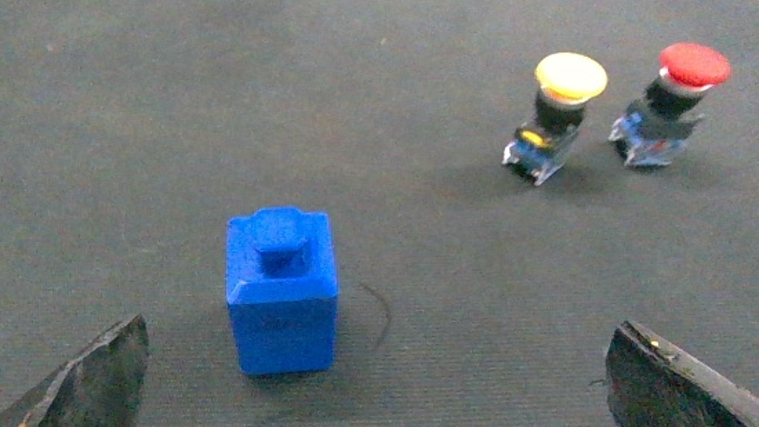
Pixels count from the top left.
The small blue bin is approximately 0.044 metres in width.
